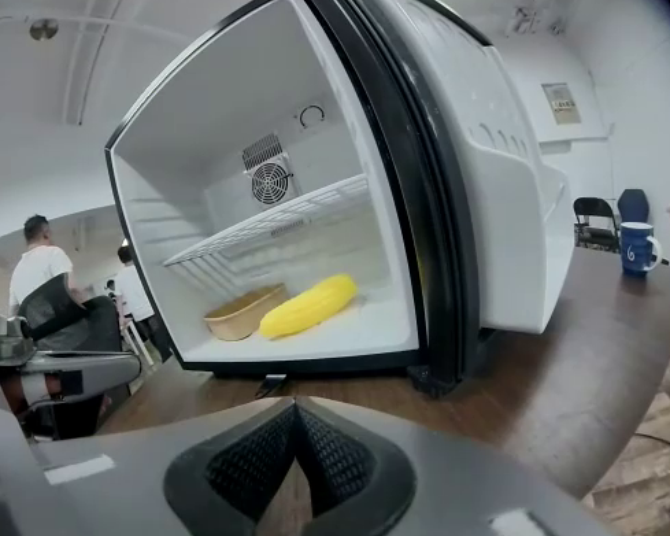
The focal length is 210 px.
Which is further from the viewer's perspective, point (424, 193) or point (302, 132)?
point (302, 132)

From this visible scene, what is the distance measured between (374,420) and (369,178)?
0.198 m

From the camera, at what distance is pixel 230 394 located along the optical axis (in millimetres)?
260

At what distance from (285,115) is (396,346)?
17.64 inches

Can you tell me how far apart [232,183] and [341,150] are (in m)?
0.248

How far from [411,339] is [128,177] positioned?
50.6 cm

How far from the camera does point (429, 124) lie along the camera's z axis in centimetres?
12.3

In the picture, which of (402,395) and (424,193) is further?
(402,395)

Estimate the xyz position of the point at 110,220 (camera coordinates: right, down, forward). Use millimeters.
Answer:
(-4871, -1243, 2965)

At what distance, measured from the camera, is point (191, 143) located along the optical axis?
32.4 cm

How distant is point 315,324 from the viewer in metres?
0.295

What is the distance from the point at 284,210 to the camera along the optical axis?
0.814 feet

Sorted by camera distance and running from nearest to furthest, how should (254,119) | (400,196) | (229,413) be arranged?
(229,413) < (400,196) < (254,119)

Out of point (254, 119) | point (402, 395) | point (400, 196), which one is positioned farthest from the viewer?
point (254, 119)

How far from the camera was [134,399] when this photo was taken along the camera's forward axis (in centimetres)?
25.4

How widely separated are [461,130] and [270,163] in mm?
361

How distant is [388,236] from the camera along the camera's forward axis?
195mm

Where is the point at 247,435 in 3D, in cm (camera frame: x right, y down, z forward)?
(-3.2, 6.5, 6.1)

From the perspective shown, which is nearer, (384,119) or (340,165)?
(384,119)

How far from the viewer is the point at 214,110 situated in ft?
0.911

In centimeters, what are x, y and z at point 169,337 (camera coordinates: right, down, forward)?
(-29.5, 12.3, 28.6)

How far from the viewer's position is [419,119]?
124 mm

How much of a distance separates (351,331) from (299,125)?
1.271ft
